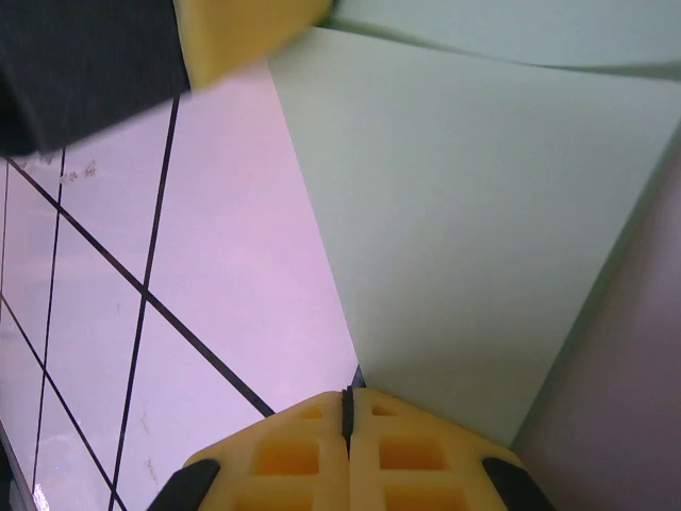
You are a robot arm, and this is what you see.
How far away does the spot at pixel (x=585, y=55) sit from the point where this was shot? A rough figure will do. 0.06 meters from the camera.
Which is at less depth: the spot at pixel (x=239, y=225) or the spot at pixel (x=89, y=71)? The spot at pixel (x=89, y=71) sits closer.
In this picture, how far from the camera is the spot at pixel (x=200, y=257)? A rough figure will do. Close to 0.13 meters.
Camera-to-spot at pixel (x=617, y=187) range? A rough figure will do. It's about 0.06 meters away.
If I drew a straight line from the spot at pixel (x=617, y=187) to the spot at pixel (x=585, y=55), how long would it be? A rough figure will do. It comes to 0.02 meters.
